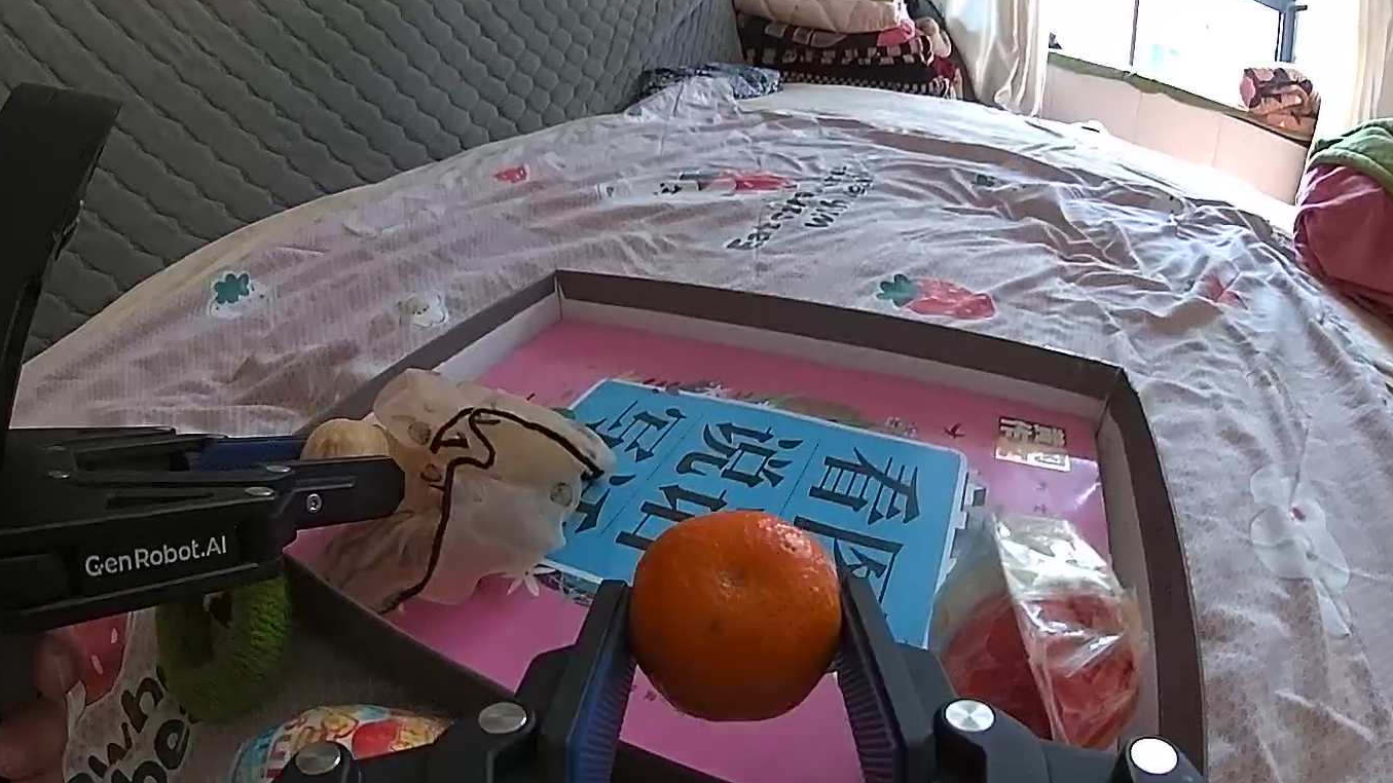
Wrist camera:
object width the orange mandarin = 4cm
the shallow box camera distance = 22cm
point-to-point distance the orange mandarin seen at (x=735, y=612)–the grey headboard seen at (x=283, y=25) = 89cm
